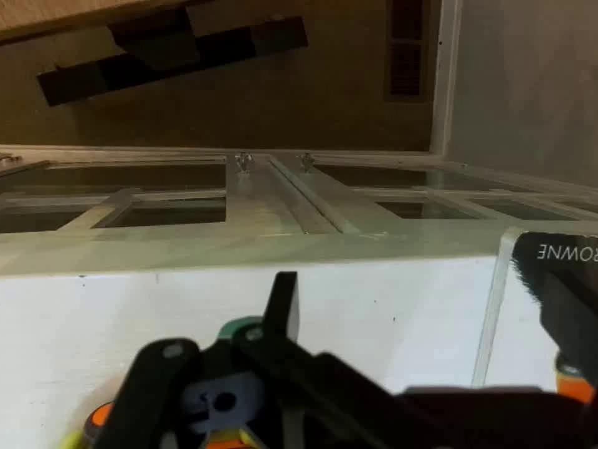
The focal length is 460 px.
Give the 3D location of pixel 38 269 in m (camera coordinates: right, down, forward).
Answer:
(-0.128, 0.022, 0.238)

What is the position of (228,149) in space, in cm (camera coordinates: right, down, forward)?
(-18.6, -20.0, 125.1)

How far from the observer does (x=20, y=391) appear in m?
0.24

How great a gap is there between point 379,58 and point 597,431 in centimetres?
131.2

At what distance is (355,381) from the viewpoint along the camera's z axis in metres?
0.09

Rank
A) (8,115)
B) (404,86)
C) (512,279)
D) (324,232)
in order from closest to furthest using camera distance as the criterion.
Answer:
(512,279) → (324,232) → (8,115) → (404,86)

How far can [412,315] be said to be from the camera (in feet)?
0.88

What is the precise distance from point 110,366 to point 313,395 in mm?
192

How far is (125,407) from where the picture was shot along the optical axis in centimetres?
9.2

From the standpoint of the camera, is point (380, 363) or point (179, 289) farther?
point (380, 363)

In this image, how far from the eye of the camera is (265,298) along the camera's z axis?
0.822 feet

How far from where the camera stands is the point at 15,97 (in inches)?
45.59

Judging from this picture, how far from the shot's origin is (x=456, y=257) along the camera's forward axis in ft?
0.87

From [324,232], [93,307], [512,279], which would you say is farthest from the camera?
[324,232]

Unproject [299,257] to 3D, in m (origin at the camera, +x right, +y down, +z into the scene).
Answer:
(0.001, 0.019, 0.260)

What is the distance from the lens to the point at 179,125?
1240 millimetres

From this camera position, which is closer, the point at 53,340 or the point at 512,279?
the point at 53,340

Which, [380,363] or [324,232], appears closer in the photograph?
[380,363]

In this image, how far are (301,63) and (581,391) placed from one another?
111.6 centimetres

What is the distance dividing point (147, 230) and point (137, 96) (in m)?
1.01

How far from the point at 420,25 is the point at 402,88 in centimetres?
17.7

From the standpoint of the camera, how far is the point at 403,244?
28.3cm

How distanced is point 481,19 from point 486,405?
1.22 meters
